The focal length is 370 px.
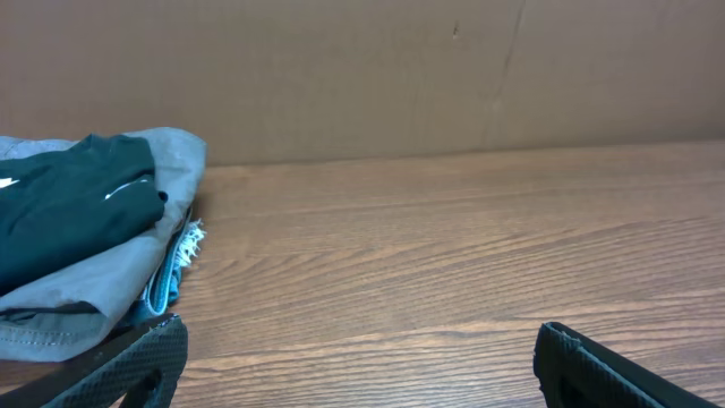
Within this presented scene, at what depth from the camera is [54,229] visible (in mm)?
268

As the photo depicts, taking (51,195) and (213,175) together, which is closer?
(51,195)

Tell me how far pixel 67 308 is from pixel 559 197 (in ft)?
1.828

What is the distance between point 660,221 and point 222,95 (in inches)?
24.47

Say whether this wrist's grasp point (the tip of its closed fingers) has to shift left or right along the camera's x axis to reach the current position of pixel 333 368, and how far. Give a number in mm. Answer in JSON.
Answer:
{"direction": "left", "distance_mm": 22}

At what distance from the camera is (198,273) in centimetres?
37.0

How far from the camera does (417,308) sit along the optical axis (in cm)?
33.5

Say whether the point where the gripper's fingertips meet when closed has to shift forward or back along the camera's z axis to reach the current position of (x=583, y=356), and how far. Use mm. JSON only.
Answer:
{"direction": "back", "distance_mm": 20}

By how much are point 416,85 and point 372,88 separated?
7.1cm

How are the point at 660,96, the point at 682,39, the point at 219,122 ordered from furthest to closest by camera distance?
1. the point at 660,96
2. the point at 682,39
3. the point at 219,122

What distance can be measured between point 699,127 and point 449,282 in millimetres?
748

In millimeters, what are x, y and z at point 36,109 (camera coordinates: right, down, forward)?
(-454, -133, 506)

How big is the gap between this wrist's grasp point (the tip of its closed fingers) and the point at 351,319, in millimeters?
237

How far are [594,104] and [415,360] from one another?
0.616 metres

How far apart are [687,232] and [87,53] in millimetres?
796

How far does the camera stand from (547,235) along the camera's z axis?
442 mm

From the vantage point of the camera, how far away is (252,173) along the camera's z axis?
0.574 m

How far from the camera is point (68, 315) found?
0.244 meters

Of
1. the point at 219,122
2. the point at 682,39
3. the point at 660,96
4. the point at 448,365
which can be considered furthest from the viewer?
the point at 660,96

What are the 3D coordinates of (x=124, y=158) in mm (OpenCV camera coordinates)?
(-238, -47, 362)

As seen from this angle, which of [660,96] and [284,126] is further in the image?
[660,96]

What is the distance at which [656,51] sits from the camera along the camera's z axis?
2.058 feet

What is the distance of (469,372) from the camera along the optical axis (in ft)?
0.915

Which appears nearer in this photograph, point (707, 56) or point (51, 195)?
point (51, 195)

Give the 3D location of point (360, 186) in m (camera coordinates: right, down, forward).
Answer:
(-0.005, -0.027, 0.545)

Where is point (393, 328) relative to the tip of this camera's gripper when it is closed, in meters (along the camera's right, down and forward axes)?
(0.026, 0.072, 0.220)

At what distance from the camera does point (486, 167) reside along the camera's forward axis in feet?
2.002
